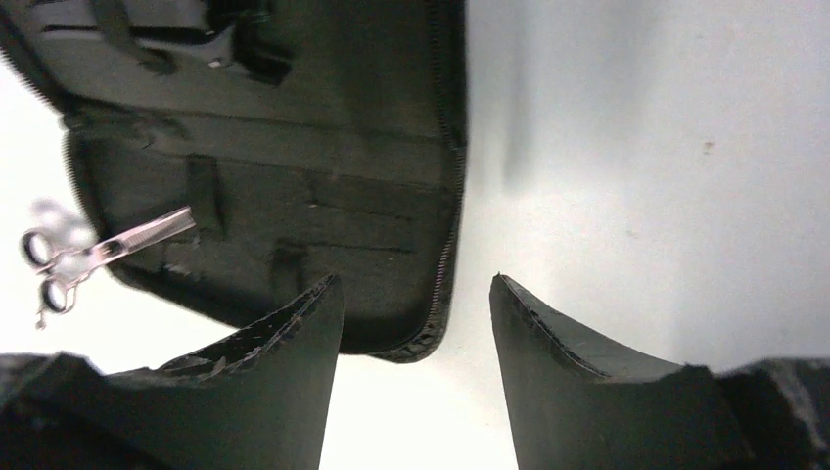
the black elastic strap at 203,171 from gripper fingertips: 12.9 centimetres.
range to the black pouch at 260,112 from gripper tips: 10.4 centimetres.
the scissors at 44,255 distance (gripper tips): 28.6 centimetres.
